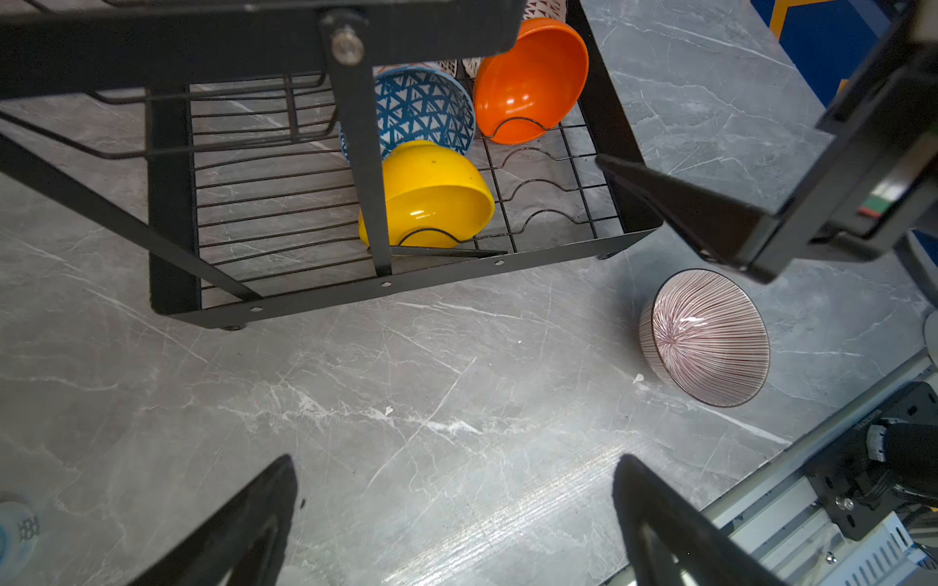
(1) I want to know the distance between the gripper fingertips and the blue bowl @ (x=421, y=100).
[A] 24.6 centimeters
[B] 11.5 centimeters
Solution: A
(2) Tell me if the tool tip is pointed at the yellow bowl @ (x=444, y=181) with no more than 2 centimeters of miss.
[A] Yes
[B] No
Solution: B
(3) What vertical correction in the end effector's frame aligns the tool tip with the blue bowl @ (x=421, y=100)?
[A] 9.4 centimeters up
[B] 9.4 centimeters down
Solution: A
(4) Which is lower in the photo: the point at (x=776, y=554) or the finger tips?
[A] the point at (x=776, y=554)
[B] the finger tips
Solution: A
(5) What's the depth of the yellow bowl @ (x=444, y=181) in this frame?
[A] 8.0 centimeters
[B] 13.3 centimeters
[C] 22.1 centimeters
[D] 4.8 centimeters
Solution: C
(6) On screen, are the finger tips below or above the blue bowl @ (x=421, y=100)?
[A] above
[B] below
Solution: B
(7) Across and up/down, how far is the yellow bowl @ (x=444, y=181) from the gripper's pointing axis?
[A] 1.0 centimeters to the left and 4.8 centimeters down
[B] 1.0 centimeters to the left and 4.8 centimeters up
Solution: B
